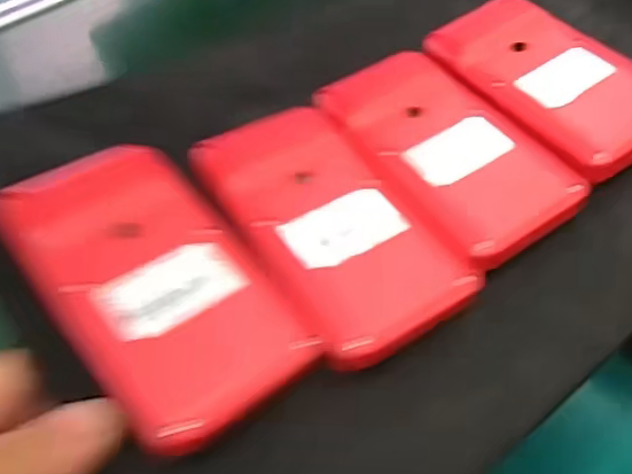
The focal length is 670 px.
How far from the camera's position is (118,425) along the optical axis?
22.6 centimetres

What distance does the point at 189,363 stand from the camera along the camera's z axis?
0.746 feet

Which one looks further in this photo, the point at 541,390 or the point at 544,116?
the point at 544,116

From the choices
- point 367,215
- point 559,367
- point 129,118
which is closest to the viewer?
point 559,367

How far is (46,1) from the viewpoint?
825 mm

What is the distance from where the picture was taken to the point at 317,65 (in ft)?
1.20

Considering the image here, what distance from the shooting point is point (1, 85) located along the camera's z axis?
82.9 centimetres

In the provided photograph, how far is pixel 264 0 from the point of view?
2.822 ft

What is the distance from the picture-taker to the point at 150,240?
256mm

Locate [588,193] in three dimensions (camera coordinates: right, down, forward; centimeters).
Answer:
(11.5, -1.8, 27.1)

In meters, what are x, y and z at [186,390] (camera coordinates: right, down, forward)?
(-0.041, 0.049, 0.222)

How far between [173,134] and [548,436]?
27.5cm

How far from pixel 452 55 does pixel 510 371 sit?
0.16 metres

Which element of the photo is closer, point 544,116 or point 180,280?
point 180,280

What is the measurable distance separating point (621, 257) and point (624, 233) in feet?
0.04

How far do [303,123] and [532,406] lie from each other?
0.506ft

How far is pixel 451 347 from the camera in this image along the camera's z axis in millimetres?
243

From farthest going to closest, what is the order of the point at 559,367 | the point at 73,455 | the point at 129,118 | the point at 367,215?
1. the point at 129,118
2. the point at 367,215
3. the point at 559,367
4. the point at 73,455

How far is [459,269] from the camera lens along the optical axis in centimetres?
25.7

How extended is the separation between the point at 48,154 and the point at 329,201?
131 mm

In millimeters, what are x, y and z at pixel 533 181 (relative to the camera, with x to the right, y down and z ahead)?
(91, -23, 272)

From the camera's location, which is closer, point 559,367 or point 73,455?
point 73,455

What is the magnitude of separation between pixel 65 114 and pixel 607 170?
24.6cm
